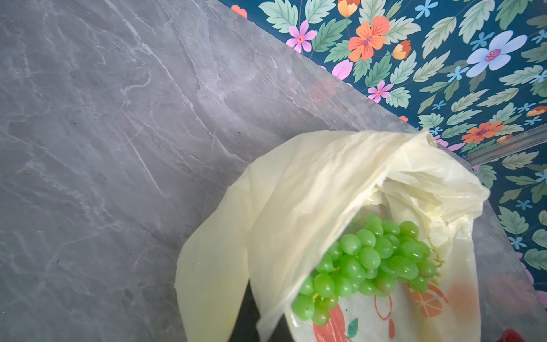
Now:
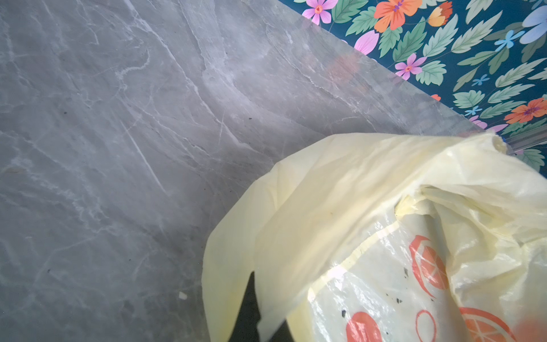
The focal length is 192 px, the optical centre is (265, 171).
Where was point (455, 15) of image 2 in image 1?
[414, 51]
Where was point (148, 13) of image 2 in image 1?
[149, 39]
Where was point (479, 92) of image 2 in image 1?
[439, 115]
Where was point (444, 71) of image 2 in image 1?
[409, 96]
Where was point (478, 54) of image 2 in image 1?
[435, 83]
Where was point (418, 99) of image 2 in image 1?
[388, 120]
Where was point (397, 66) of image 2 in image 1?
[369, 90]
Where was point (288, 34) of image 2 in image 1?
[273, 60]
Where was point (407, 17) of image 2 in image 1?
[375, 50]
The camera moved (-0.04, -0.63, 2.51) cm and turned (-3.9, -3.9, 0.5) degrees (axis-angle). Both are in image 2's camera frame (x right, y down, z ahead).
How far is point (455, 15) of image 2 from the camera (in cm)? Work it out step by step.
Same point in image 1: (414, 51)
Lens distortion: small, but non-square pixels can throw off triangulation
Depth ≈ 34.1 cm
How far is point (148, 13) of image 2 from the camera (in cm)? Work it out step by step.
Same point in image 1: (149, 39)
Lens distortion: small, but non-square pixels can throw off triangulation
Depth ≈ 20.0 cm
